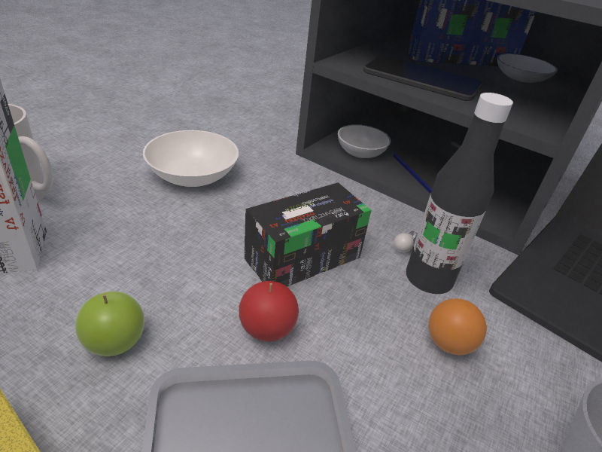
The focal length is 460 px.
Given the bowl located at [525, 65] and the bottle located at [458, 201], the farther one from the lens is the bowl.
The camera sees the spot at pixel [329, 129] at a depth of 81 cm.
Between the spot at pixel [316, 273] and the spot at pixel [210, 149], the one that lies farther from the camera is the spot at pixel [210, 149].
The spot at pixel [444, 362] sits 47 cm from the camera.
